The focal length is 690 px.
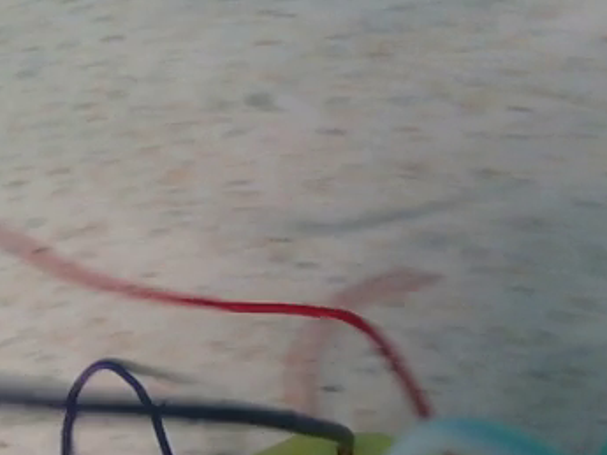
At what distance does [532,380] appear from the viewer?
0.130m

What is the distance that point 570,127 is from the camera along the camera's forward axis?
5.36 inches

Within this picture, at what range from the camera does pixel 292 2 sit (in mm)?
165

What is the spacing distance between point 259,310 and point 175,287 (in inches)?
0.87

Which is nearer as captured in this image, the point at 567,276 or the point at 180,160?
the point at 567,276

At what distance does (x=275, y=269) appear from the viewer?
15.3 centimetres

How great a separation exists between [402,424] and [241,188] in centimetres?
6.3

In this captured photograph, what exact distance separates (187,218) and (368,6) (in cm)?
6.5

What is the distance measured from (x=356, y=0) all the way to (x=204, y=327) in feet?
0.272

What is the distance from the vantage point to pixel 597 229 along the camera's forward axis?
5.15 inches

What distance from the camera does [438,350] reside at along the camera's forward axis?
0.450ft

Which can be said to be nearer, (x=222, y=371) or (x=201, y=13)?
(x=222, y=371)

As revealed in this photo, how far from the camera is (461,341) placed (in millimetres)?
136

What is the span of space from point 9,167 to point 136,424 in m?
0.078

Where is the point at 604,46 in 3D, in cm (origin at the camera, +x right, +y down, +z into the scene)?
(6.2, -3.7, 13.7)

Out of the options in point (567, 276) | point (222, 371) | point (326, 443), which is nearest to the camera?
point (326, 443)

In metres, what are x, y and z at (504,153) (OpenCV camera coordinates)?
(0.041, -0.015, 0.140)

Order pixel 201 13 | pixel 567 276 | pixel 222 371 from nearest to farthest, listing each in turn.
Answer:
1. pixel 567 276
2. pixel 222 371
3. pixel 201 13

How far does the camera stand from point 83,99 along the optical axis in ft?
0.596

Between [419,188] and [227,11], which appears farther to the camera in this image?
[227,11]

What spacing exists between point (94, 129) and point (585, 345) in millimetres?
127

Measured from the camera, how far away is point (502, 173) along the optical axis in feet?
0.458

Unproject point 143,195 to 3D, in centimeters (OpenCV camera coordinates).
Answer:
(-3.9, -0.8, 16.9)
